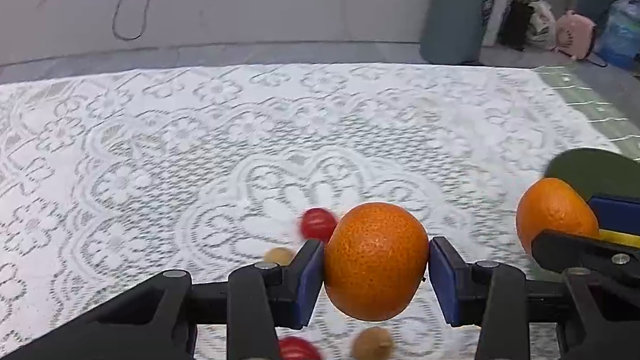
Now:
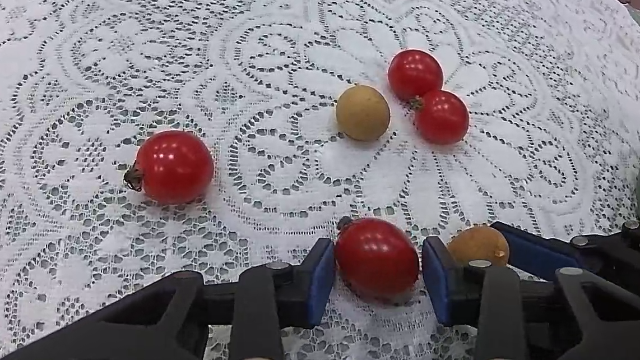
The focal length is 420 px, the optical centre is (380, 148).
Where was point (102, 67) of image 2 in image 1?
[107, 263]
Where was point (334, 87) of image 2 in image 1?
[264, 248]
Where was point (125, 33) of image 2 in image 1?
[116, 235]
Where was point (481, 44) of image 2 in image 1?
[380, 175]
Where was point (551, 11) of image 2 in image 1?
[451, 115]
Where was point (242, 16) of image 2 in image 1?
[193, 206]
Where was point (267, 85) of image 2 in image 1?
[217, 257]
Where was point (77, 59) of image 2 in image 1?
[88, 259]
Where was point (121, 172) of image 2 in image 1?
hidden
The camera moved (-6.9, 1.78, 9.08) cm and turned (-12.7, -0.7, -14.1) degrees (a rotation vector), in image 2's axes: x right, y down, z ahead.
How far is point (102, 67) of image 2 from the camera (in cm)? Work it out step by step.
In image 1: (107, 263)
Lens distortion: too large to triangulate
Estimated depth ≈ 18.0 cm
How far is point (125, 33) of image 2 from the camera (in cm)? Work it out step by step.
In image 1: (116, 235)
Lens distortion: too large to triangulate
Estimated depth ≈ 20.0 cm
